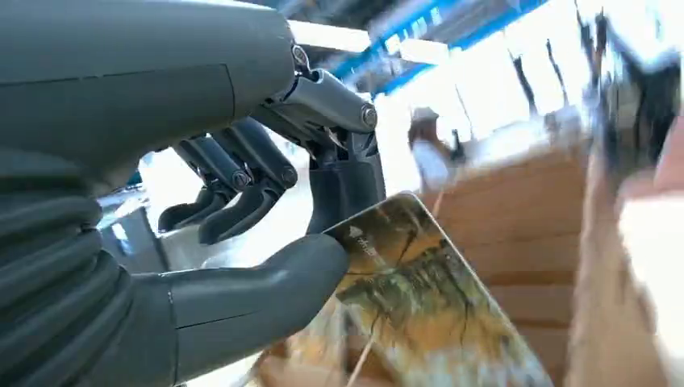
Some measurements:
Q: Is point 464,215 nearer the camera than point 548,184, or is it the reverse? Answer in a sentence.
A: Of point 548,184 and point 464,215, the one nearer the lens is point 548,184.
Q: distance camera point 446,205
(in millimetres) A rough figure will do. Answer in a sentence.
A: The camera is separated from point 446,205 by 266 mm.
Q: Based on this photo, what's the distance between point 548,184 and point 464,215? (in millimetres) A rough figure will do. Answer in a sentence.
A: From point 548,184 to point 464,215 it is 56 mm.
